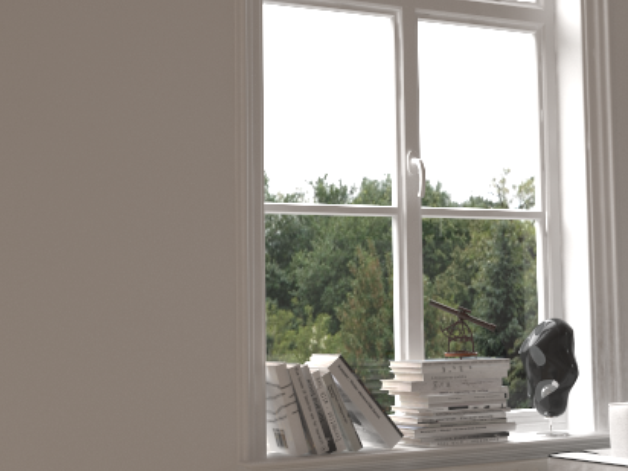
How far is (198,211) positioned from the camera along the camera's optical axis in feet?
11.3

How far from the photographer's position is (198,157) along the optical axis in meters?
3.45

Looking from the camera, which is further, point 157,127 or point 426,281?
point 426,281

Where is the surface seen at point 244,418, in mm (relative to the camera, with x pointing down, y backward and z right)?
(458, -3452, -171)

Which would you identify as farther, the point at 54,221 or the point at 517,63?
the point at 517,63

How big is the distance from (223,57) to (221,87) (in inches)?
3.1

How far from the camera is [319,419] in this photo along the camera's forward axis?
11.6 ft

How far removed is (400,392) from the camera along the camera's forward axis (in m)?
3.77

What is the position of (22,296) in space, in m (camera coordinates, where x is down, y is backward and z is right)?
(0.14, -3.24, -0.67)

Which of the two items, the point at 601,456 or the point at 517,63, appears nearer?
the point at 601,456

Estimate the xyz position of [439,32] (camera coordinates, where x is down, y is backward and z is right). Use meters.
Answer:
(-0.61, -4.04, 0.38)

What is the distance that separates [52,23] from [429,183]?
123 centimetres

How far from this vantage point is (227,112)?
3495 millimetres

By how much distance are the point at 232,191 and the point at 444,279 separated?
815 millimetres

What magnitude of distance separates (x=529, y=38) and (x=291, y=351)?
1261 mm

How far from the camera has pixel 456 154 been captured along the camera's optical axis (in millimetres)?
4036

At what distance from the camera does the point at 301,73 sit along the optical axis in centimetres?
383

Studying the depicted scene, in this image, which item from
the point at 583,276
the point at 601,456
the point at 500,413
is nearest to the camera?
the point at 601,456

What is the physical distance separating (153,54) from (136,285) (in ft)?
1.89

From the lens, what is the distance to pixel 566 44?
4.12m

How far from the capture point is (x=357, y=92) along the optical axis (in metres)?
3.90

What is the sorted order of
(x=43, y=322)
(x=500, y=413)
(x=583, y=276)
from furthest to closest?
(x=583, y=276) → (x=500, y=413) → (x=43, y=322)

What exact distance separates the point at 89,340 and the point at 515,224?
1.43m
